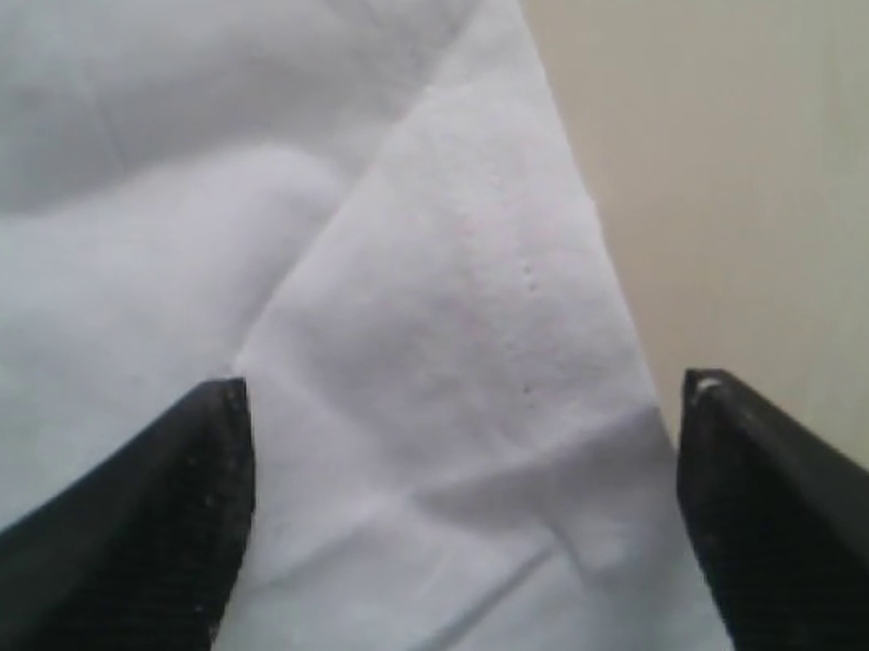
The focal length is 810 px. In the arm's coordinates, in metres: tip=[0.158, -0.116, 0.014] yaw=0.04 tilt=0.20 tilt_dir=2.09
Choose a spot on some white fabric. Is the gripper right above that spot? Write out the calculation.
White fabric: pixel (246, 134)
Going straight down, the gripper lands at: (471, 403)
Offset right in the picture ≈ -0.036 m
Offset up in the picture ≈ 0.042 m
Picture right, in the arm's axes = (cos(yaw), sin(yaw)) = (cos(0.04), sin(0.04)) = (0.999, 0.040)
Picture up, in the arm's axes = (-sin(yaw), cos(yaw)) = (-0.040, 0.999)
Move = offset right × picture right + offset up × picture up = -0.036 × (0.999, 0.040) + 0.042 × (-0.040, 0.999) = (-0.038, 0.041) m
Target = tip + move = (0.158, -0.116) + (-0.038, 0.041) = (0.120, -0.075) m
Distance to move = √((-0.038)² + 0.041²) = 0.056 m
Lined up (within 0.02 m)? 0.056 ≥ 0.02, so no
